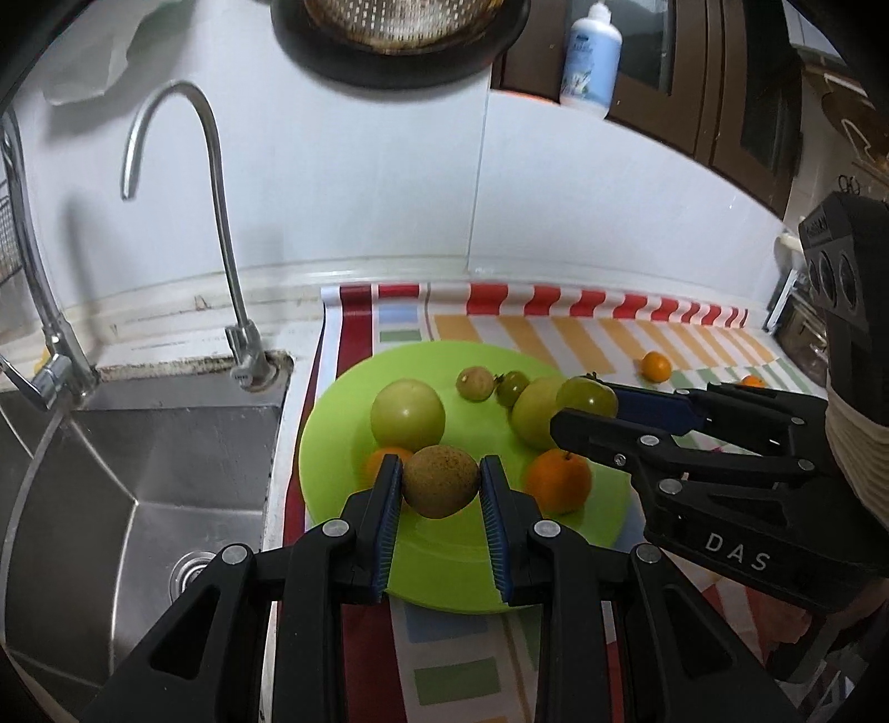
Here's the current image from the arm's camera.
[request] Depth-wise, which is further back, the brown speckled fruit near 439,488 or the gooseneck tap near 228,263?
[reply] The gooseneck tap.
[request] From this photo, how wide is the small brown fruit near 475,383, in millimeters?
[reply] 29 mm.
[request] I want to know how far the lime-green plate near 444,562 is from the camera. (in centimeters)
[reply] 15.8 cm.
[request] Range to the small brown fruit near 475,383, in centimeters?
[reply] 25.0 cm.
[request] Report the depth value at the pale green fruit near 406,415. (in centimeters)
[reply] 19.8 cm.
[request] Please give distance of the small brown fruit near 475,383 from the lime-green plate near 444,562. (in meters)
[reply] 0.132 m.
